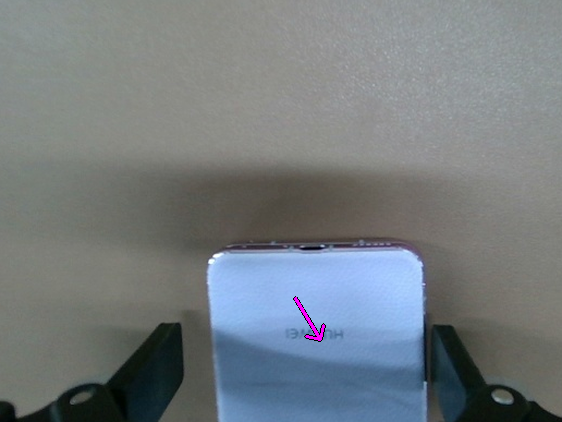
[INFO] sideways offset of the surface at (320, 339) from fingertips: 0.6 centimetres to the right
